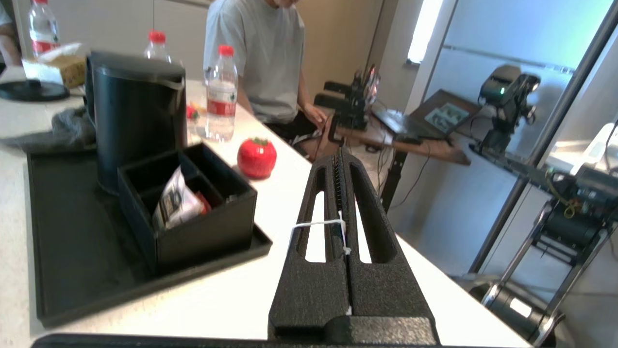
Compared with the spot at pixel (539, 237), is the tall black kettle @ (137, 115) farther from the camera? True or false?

False.

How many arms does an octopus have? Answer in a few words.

Eight arms

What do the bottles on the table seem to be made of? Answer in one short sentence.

They seem to be made of clear plastic.

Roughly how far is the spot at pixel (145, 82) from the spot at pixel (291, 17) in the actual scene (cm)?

113.4 centimetres.

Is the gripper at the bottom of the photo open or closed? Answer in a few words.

It is closed

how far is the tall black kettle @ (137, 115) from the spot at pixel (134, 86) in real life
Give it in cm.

3.9 centimetres.

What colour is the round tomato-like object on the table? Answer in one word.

Red

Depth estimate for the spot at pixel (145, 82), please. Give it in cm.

40.9 centimetres.

